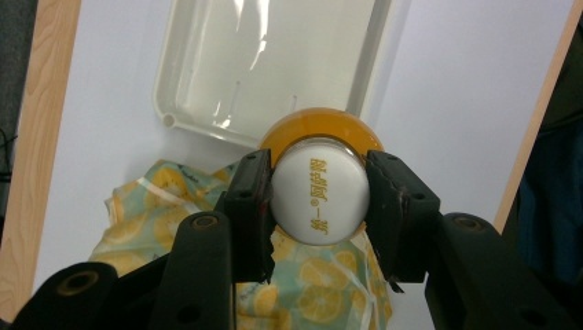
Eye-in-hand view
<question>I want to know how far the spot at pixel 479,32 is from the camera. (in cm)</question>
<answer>28.8 cm</answer>
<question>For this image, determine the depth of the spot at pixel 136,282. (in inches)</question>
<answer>2.6 in</answer>
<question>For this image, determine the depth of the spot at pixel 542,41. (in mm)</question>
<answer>282 mm</answer>
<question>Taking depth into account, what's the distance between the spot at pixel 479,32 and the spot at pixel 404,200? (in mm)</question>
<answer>297 mm</answer>
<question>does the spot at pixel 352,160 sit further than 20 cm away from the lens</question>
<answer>No</answer>
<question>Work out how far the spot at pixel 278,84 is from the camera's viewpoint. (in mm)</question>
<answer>315 mm</answer>
